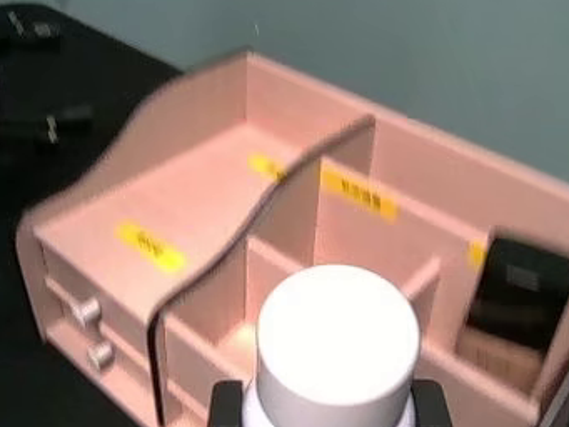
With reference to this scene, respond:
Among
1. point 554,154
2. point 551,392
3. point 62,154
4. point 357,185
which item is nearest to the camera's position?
point 551,392

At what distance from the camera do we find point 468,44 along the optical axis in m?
0.493

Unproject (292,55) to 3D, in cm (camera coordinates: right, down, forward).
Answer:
(0.8, -14.9, 61.9)

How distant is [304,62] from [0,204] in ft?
0.958

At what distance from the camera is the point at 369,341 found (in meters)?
0.131

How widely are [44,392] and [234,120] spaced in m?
0.213

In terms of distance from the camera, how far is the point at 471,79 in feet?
1.656

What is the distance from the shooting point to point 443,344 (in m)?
0.359

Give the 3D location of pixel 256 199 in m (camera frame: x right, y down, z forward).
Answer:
(-0.017, -0.009, 0.402)

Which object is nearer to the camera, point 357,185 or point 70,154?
point 357,185

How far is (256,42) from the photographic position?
64.4cm

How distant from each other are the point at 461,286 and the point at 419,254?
0.087ft

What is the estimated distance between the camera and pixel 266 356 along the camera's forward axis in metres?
0.130

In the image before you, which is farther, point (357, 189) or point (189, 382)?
point (357, 189)

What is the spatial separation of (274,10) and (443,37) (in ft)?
0.579

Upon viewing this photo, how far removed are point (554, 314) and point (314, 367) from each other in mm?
175

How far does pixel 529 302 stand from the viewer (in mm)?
268

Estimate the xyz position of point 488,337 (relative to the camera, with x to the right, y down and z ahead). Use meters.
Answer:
(0.089, 0.054, 0.286)

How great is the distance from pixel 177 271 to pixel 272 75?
15.6 cm

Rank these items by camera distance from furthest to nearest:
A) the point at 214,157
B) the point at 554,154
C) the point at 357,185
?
1. the point at 554,154
2. the point at 214,157
3. the point at 357,185

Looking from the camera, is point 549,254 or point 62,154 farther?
point 62,154

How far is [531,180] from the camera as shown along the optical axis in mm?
339

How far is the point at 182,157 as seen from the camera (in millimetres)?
435
